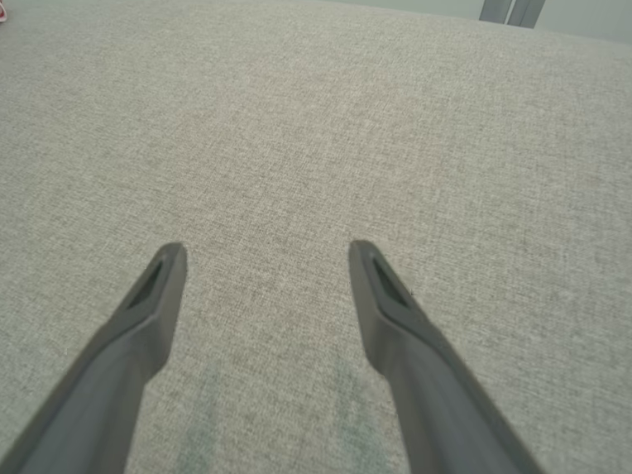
How far from the camera would you say the point at 529,279 is? A rough figure will do. About 17cm.
Give me the depth of the point at 179,399. A rough figure will do. About 14cm.
Please report how much more distance separates the camera from the point at 423,256 than from the point at 468,447. A rough figure will do. About 11cm.
Nearer to camera: the point at 107,298, or the point at 246,20? The point at 107,298.
Need depth of the point at 394,248 from the camera. A rough figure will do. About 18cm.
